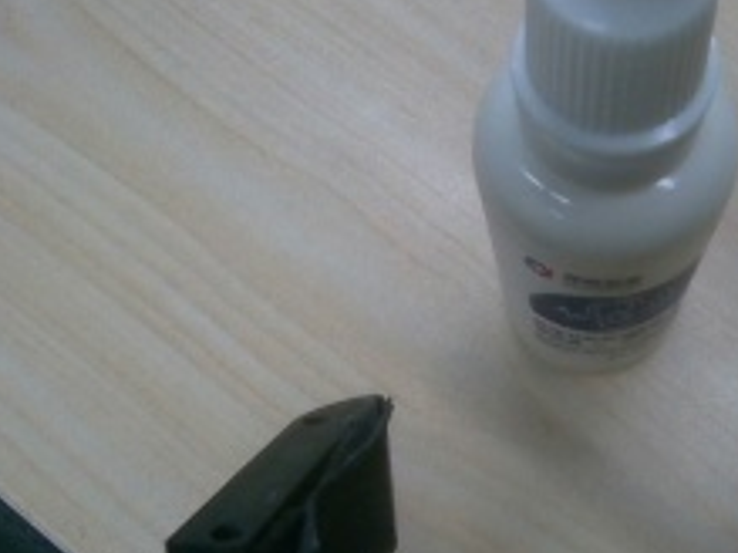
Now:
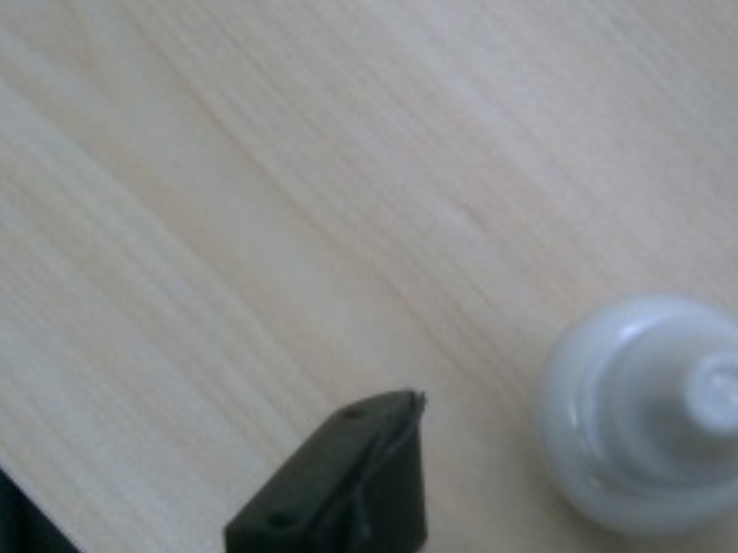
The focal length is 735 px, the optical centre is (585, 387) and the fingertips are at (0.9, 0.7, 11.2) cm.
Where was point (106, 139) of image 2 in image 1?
[31, 95]
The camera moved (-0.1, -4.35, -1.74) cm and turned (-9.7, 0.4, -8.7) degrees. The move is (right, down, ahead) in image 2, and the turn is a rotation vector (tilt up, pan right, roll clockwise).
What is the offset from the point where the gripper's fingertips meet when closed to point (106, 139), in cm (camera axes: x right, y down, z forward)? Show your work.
In image 1: (31, 95)
Lens distortion: small
Corrected for the turn = (31, 95) rotated by (9.7, -0.4, 8.7) degrees = (33, -156)
Shift in y = -156 − 139 = -295 px
Pixels from centre = -156 − 387 = -543 px
Depth = (focal length × move down − pixels from centre × move ahead) ÷ shift = (735 × (-4.35) − (-543) × (-1.74)) ÷ (-295) = (-3197.25 − 944.82) ÷ (-295) = -4142.07 ÷ (-295) = 14.0 cm
Right of the camera = (x − centre x) × depth ÷ focal length = (106 − 585) × 14.0 ÷ 735 = -9.1 cm
Down from the camera = (y − centre y) × depth ÷ focal length = (139 − 387) × 14.0 ÷ 735 = -4.7 cm
Offset = (right, down, depth) − fingertips = (-9.1, -4.7, 14.0) − (0.9, 0.7, 11.2) = (-10.0, -5.4, 2.8) cm
Between the fingers? no
